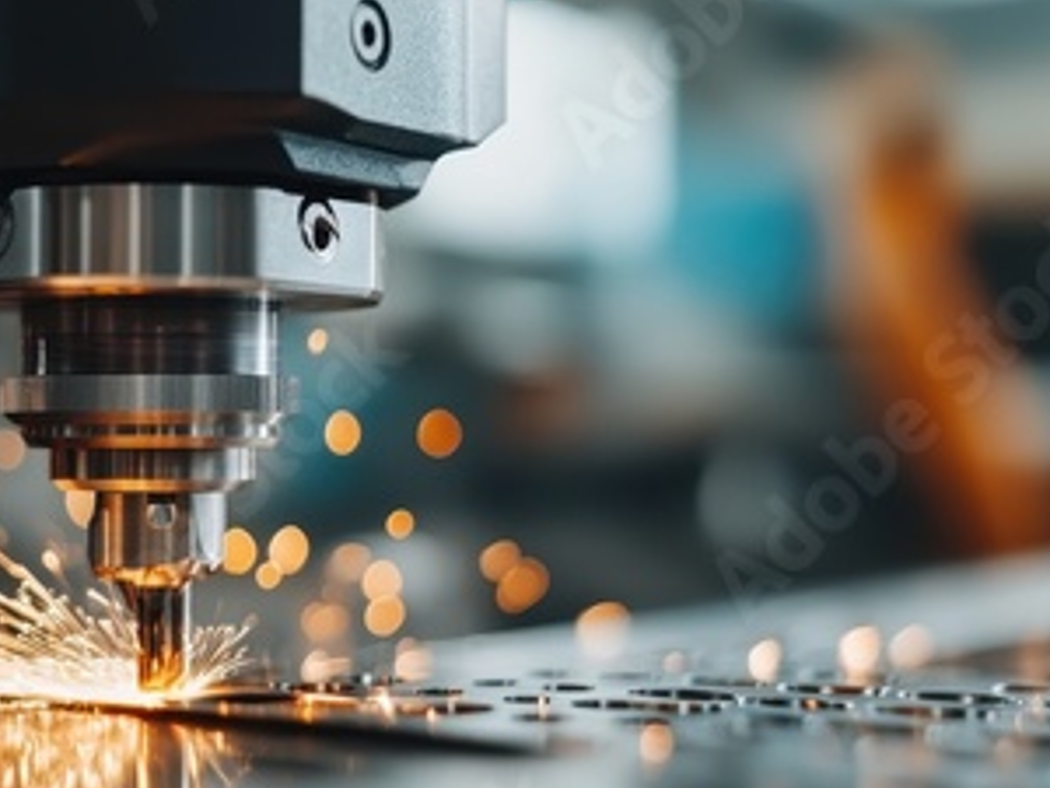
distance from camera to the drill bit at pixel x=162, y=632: 0.69 metres
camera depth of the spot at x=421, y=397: 0.97 metres
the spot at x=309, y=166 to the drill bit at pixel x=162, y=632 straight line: 0.13 metres
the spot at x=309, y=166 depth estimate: 0.61 metres
